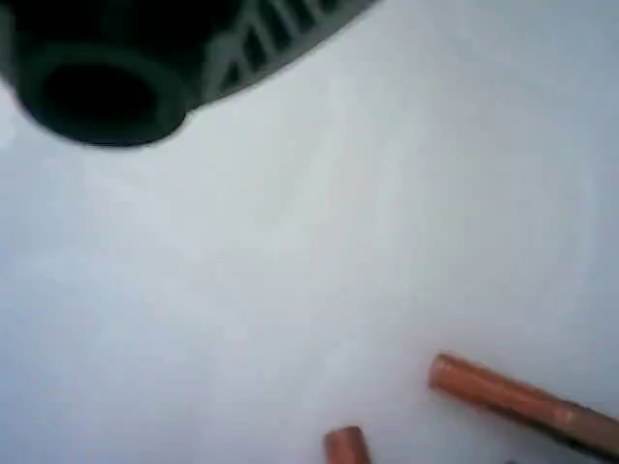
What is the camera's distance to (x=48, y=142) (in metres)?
0.214

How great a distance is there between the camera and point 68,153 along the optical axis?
0.216 metres

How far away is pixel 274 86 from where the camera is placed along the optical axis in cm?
20.8

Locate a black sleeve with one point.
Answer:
[96, 93]
